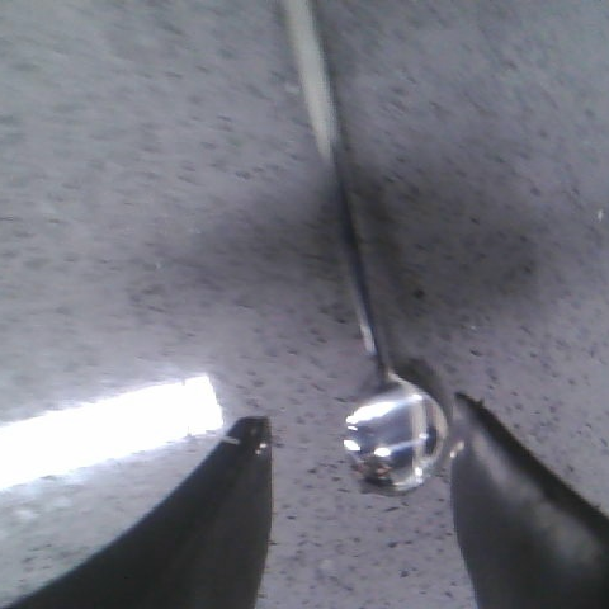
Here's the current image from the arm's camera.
the 3d offset from hand to the spoon handle in hand frame
In centimetres, please.
Answer:
left 1.9, up 7.2 and forward 12.9
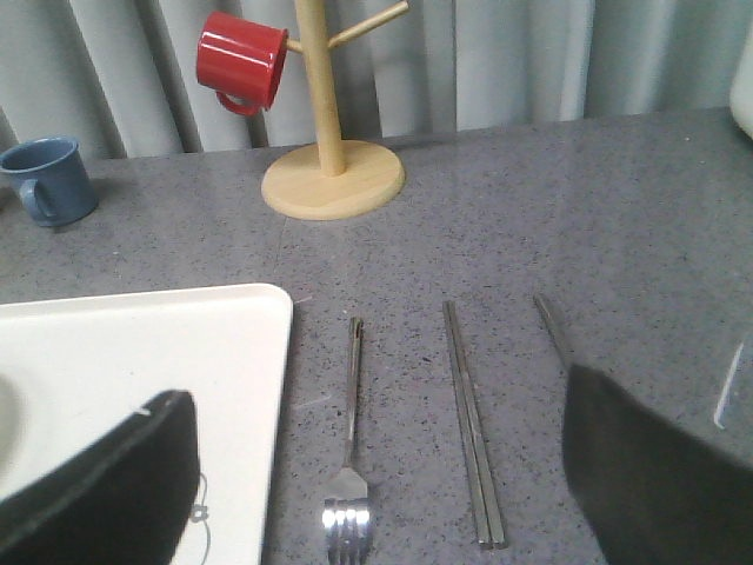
the 3d offset from hand to the fork in hand frame
In centimetres, please.
Answer:
left 1.9, down 16.7 and forward 15.1
